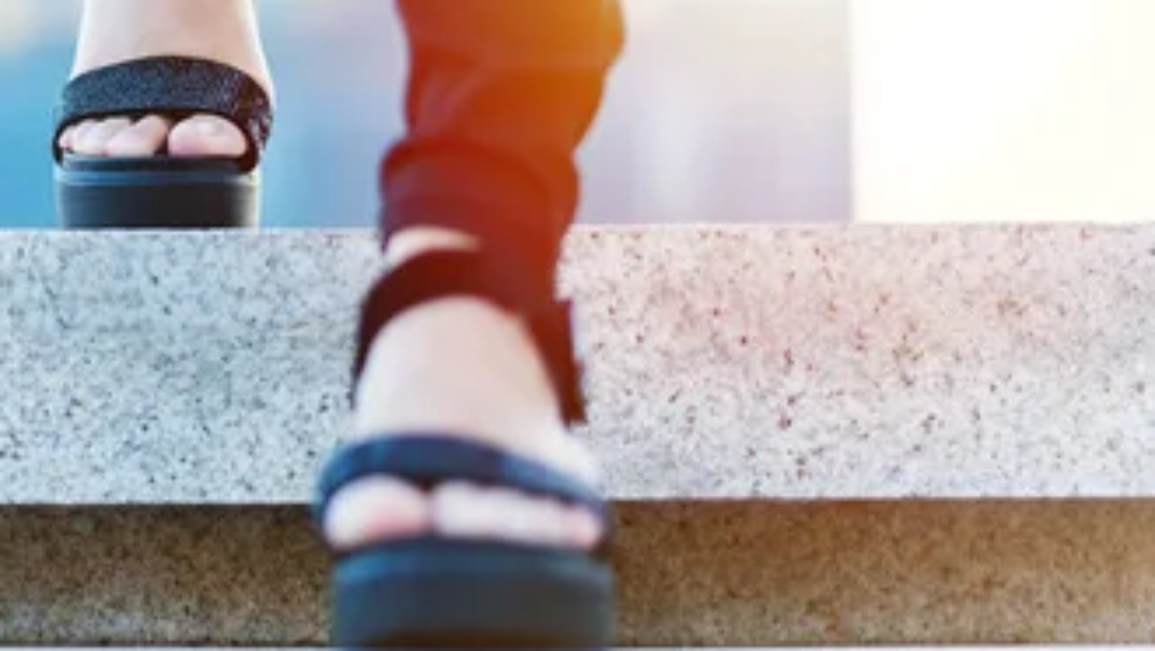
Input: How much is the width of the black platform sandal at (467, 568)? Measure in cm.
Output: 9.5 cm
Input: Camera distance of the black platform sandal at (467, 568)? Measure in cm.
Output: 105.5 cm
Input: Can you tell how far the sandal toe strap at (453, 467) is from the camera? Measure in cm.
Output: 108.2 cm
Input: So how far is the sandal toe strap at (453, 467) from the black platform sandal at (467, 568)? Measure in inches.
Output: 1.6 in
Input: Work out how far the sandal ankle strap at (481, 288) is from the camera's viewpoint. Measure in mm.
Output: 1145 mm
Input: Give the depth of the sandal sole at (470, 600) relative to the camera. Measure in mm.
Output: 1051 mm
